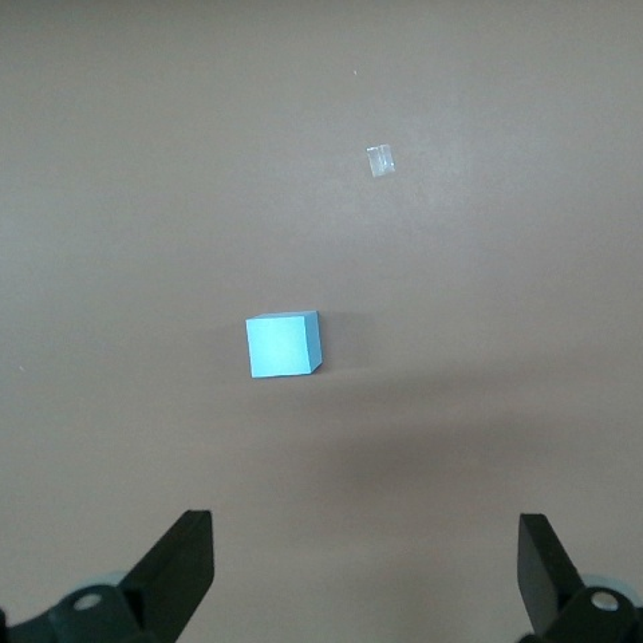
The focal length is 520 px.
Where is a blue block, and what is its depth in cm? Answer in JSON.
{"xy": [283, 343], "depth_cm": 51.9}
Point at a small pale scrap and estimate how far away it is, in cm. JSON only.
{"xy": [382, 160], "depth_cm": 54.5}
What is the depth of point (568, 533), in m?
0.596
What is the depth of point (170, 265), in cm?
57.0
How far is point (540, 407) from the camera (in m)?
0.577
